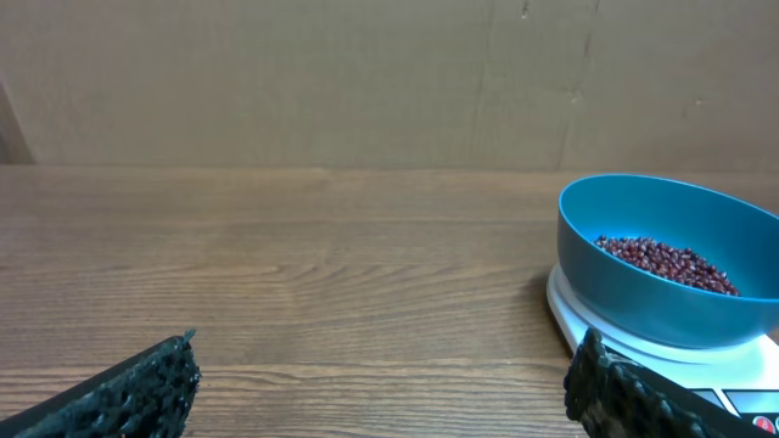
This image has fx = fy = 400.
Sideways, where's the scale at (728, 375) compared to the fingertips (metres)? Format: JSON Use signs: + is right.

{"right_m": 0.229}

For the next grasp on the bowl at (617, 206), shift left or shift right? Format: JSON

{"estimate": "right"}

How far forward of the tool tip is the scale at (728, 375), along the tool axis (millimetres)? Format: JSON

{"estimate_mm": 122}

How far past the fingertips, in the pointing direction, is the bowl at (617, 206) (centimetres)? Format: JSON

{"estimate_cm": 25.9}

